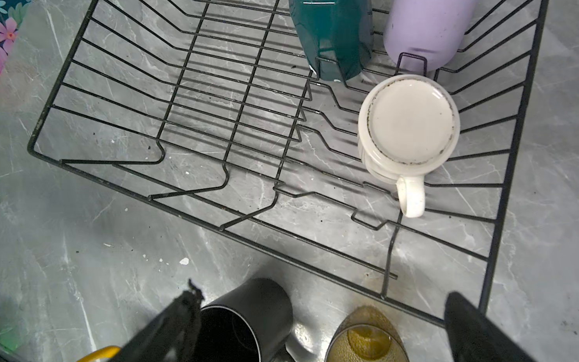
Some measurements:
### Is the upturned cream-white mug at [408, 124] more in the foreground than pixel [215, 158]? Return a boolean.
True

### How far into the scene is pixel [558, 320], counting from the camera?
About 24.5 centimeters

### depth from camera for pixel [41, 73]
About 50.3 centimeters

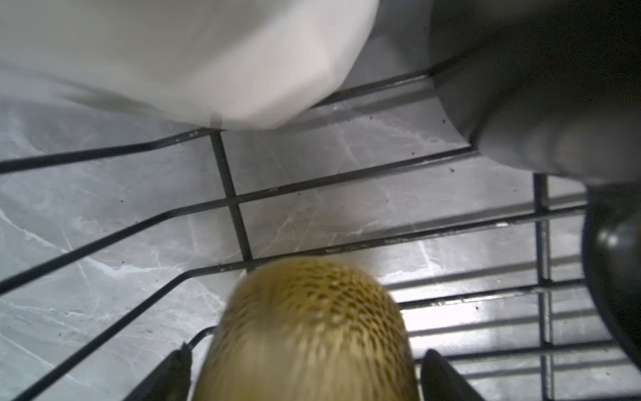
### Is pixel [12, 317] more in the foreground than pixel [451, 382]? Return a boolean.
False

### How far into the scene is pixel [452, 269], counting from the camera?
About 13.1 centimeters

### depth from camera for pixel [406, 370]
About 7.8 centimeters

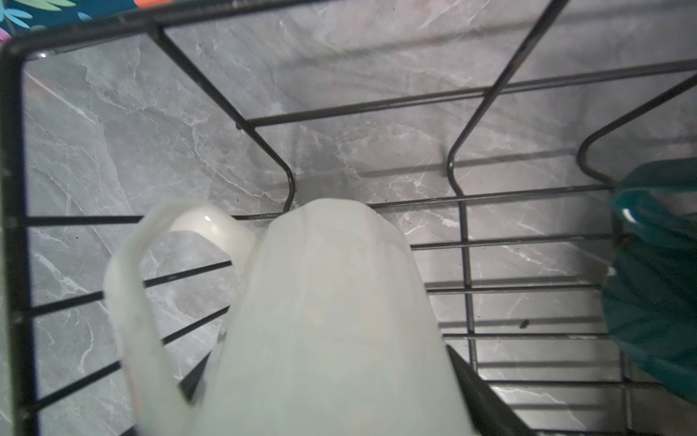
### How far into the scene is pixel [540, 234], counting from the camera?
About 15.8 centimeters

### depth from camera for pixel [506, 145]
About 16.0 centimeters

